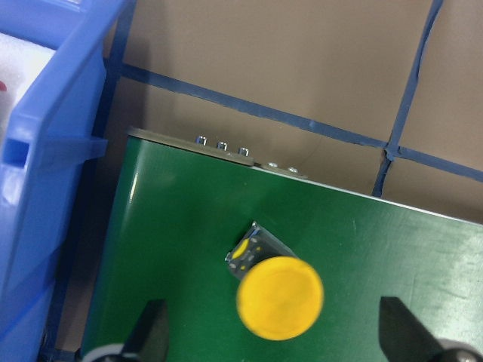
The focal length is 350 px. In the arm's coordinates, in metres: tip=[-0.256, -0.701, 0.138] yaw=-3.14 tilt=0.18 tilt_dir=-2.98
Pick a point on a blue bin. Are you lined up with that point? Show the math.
Blue bin: at (47, 105)
Going straight down, the gripper lands at: (254, 279)
Error right in the picture ≈ -0.092 m
Error up in the picture ≈ 0.092 m
Picture right, in the arm's axes = (cos(yaw), sin(yaw)) = (cos(-3.14), sin(-3.14)) = (-1.000, -0.002)
Picture up, in the arm's axes = (-sin(yaw), cos(yaw)) = (0.002, -1.000)
Move = error right × picture right + error up × picture up = -0.092 × (-1.000, -0.002) + 0.092 × (0.002, -1.000) = (0.092, -0.092) m
Goal = tip + move = (-0.256, -0.701) + (0.092, -0.092) = (-0.164, -0.793) m
Length of the move = √(0.092² + (-0.092)²) = 0.130 m
Lined up (within 0.02 m)? 0.130 ≥ 0.02, so no
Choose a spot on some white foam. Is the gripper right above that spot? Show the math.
White foam: at (24, 58)
Going straight down, the gripper lands at: (254, 279)
Error right in the picture ≈ -0.140 m
Error up in the picture ≈ 0.136 m
Picture right, in the arm's axes = (cos(yaw), sin(yaw)) = (cos(-3.14), sin(-3.14)) = (-1.000, -0.002)
Picture up, in the arm's axes = (-sin(yaw), cos(yaw)) = (0.002, -1.000)
Move = error right × picture right + error up × picture up = -0.140 × (-1.000, -0.002) + 0.136 × (0.002, -1.000) = (0.140, -0.136) m
Goal = tip + move = (-0.256, -0.701) + (0.140, -0.136) = (-0.116, -0.837) m
Length of the move = √(0.140² + (-0.136)²) = 0.195 m
Lined up (within 0.02 m)? 0.195 ≥ 0.02, so no
